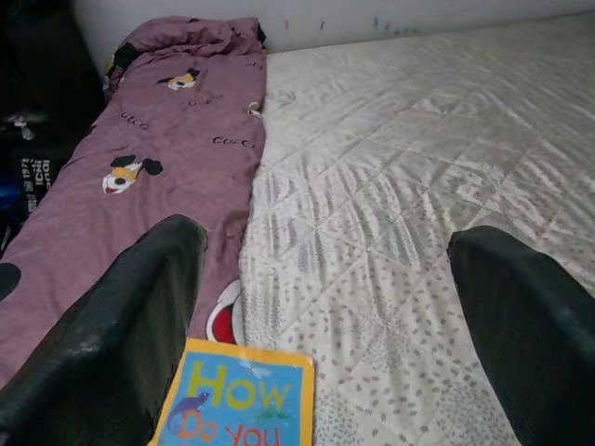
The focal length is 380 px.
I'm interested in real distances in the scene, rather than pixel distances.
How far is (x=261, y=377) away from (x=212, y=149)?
519 millimetres

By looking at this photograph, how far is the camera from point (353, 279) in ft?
1.78

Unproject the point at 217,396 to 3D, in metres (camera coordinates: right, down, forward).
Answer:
(-0.087, 0.190, 0.406)

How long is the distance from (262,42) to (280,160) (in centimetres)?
68.0

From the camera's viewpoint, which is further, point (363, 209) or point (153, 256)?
point (363, 209)

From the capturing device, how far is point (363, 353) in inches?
17.98

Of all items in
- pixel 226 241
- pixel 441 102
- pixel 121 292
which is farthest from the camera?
pixel 441 102

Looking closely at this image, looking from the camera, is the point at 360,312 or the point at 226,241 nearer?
the point at 360,312

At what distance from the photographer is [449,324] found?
472mm

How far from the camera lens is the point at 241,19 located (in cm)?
122.4

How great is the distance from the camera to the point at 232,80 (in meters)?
1.07

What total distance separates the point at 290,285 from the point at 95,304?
1.607 ft

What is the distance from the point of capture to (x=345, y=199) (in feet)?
2.22

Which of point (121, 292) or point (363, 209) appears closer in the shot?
point (121, 292)

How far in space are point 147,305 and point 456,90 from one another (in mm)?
1057

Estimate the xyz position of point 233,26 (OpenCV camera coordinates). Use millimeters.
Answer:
(-205, -615, 1206)

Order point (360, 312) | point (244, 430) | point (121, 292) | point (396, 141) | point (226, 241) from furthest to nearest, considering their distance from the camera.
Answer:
point (396, 141) → point (226, 241) → point (360, 312) → point (244, 430) → point (121, 292)

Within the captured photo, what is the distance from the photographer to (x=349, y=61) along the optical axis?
3.920 feet

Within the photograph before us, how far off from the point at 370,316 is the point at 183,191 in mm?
407

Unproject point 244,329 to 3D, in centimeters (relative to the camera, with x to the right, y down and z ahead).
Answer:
(-6.9, 14.4, 49.6)

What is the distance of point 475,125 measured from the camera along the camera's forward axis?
82.5 centimetres

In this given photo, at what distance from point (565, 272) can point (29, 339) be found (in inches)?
23.21

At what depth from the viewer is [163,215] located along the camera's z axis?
2.141ft
